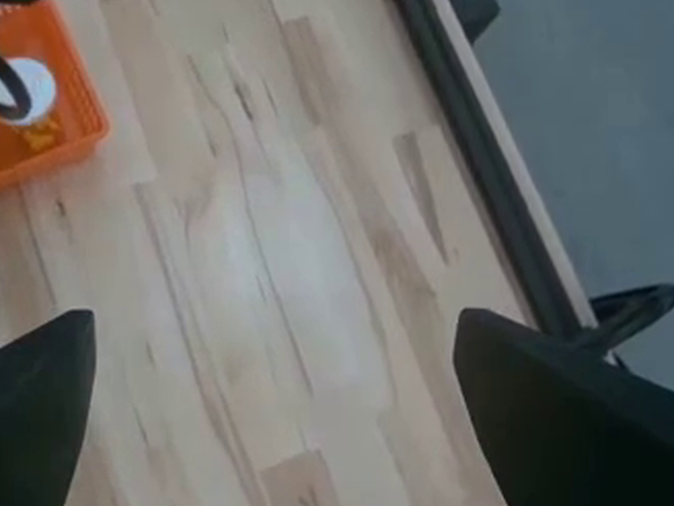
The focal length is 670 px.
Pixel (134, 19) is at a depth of 48.9cm.
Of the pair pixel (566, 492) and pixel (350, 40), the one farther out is pixel (350, 40).
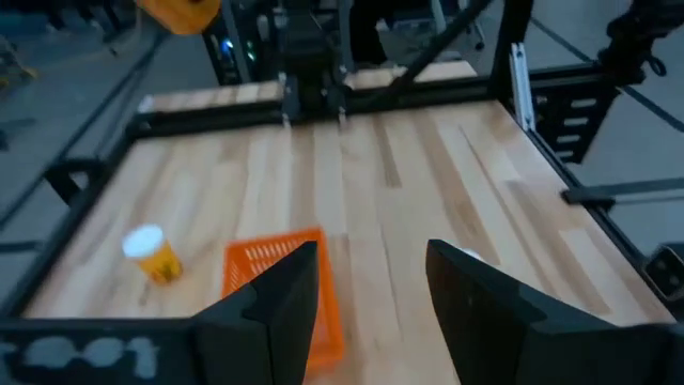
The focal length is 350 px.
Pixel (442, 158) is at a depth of 56.1cm.
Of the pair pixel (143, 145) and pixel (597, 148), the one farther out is pixel (597, 148).
